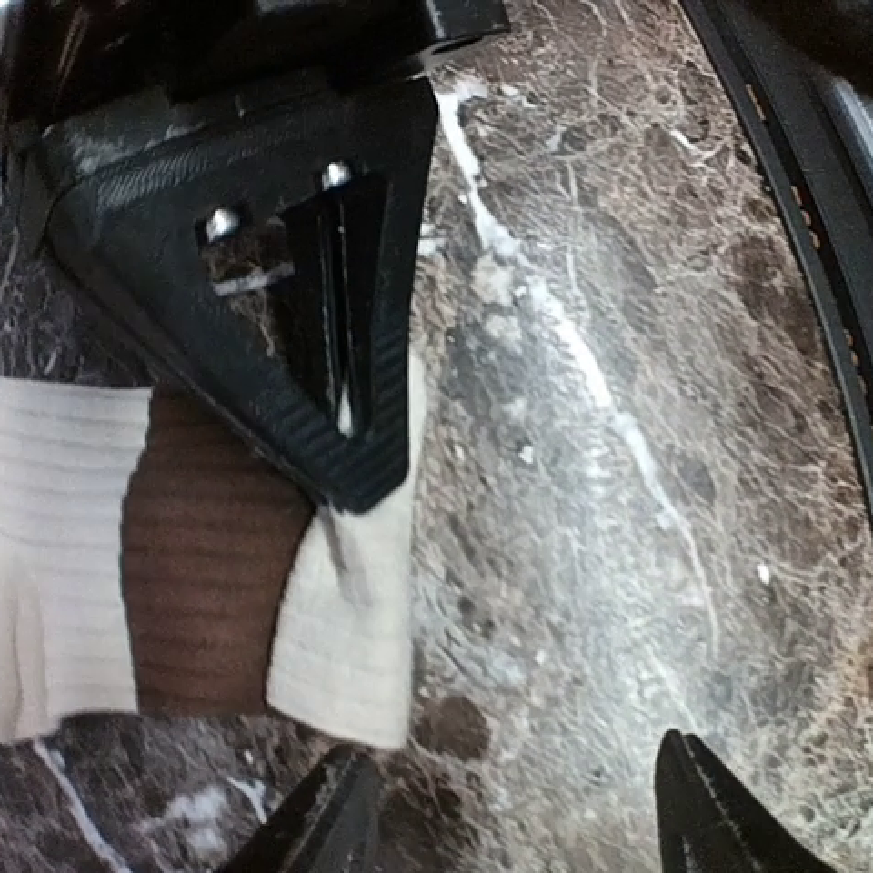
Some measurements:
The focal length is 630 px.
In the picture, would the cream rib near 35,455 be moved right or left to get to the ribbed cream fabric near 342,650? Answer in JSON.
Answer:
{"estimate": "right"}
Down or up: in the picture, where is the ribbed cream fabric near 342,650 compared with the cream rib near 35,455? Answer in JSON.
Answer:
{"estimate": "down"}
